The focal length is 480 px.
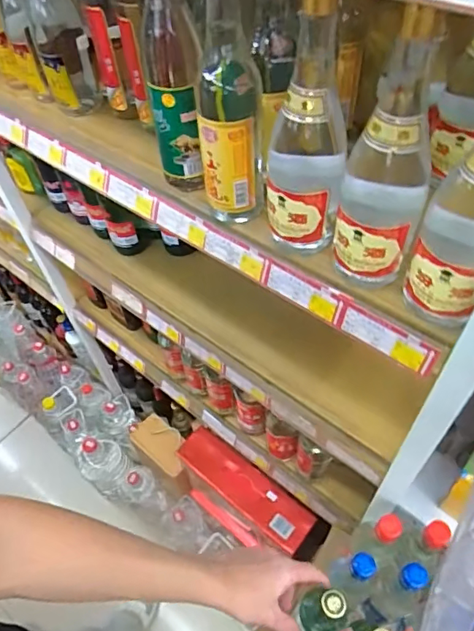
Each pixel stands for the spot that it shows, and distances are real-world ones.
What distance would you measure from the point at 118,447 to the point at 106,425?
0.699ft

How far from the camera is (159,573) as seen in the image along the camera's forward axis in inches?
18.68

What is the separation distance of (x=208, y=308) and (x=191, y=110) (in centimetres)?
40.7

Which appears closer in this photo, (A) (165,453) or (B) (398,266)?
(B) (398,266)

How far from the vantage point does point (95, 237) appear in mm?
994

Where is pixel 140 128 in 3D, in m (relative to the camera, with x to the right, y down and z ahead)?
(-0.141, -0.272, 0.699)

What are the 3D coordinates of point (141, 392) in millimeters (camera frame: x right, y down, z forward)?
(-305, 247, 1533)

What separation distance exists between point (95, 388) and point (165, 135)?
4.065 feet

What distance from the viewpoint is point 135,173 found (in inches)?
24.92

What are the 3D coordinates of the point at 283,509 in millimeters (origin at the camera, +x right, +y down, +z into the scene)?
(100, 416, 1027)

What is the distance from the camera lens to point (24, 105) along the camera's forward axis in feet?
2.484

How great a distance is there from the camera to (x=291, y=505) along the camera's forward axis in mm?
1027

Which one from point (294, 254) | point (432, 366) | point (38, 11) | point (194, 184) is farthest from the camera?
point (38, 11)

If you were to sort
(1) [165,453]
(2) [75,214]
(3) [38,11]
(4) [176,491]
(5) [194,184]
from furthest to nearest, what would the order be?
(4) [176,491] → (1) [165,453] → (2) [75,214] → (3) [38,11] → (5) [194,184]

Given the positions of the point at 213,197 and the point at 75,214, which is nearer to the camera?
the point at 213,197

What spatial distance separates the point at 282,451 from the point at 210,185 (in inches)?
23.73

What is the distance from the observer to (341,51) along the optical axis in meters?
0.536

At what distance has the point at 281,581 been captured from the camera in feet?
1.869

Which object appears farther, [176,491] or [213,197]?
[176,491]

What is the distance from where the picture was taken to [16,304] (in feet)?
5.939

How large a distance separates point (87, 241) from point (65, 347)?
0.977 m

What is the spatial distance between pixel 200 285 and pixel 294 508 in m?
0.523

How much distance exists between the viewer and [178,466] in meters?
1.320
